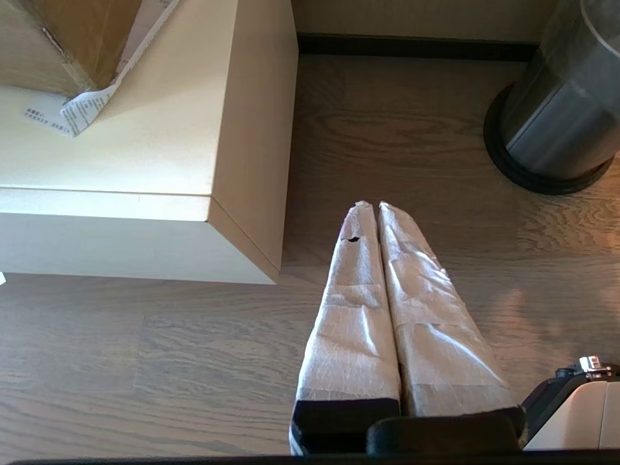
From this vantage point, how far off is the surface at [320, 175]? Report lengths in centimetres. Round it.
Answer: 76 cm, roughly.
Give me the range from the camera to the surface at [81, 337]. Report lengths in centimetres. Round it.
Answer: It's roughly 70 cm from the lens.
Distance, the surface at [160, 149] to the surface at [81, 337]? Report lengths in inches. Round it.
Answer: Somewhere around 21 in.
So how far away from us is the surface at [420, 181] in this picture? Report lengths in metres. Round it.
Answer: Approximately 0.74 m.
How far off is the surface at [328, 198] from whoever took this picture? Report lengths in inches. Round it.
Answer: Close to 29 in.
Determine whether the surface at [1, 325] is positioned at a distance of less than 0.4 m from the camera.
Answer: no
